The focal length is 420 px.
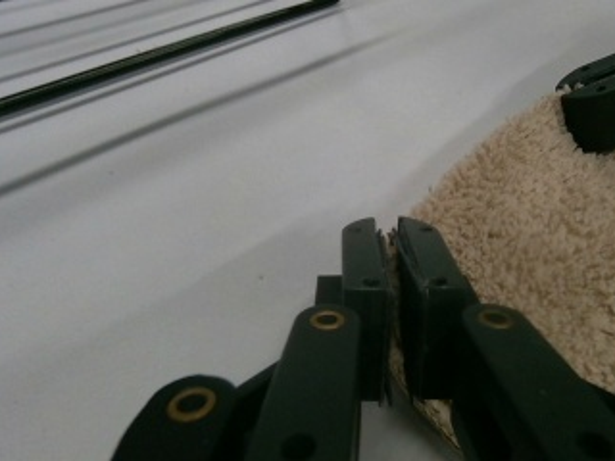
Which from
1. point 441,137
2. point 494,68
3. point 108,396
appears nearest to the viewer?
point 108,396

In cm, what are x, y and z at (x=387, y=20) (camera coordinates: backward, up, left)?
(-17.8, 9.2, -3.5)

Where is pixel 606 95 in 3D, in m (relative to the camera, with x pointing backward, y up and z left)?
(-0.127, 0.044, -0.097)

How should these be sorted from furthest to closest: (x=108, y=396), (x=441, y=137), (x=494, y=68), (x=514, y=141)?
(x=494, y=68) > (x=441, y=137) > (x=514, y=141) > (x=108, y=396)

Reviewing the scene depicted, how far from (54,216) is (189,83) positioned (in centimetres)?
6.1

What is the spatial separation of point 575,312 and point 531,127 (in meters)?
0.065

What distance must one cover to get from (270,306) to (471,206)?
2.46 inches

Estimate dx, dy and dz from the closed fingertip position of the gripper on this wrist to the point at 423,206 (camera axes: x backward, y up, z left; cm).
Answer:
(-0.2, 1.4, -1.3)

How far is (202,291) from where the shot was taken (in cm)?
11.2

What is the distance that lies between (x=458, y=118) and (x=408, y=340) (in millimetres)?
106

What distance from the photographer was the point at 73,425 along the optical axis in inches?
3.74

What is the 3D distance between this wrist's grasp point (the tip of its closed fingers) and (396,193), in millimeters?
32

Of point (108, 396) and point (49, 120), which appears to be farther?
point (49, 120)

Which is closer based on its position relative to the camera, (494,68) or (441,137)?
(441,137)

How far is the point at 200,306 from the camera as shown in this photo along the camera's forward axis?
0.362 ft

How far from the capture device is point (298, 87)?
152 millimetres

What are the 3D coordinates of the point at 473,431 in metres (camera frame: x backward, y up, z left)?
(-0.065, -0.032, -0.027)

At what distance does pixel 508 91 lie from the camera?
167 mm

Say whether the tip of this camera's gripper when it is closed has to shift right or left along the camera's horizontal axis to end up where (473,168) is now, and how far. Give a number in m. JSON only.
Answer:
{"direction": "right", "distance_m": 0.031}

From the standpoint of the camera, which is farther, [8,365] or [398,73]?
[398,73]

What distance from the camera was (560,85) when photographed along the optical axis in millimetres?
140

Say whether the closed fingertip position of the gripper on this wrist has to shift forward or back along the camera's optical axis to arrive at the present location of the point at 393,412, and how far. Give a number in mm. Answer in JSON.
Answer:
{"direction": "back", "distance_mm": 19}

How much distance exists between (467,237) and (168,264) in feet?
0.264

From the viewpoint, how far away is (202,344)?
106mm

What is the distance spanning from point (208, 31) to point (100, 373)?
4.83 inches

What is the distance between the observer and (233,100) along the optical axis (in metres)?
0.145

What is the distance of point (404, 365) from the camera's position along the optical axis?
8.4 centimetres
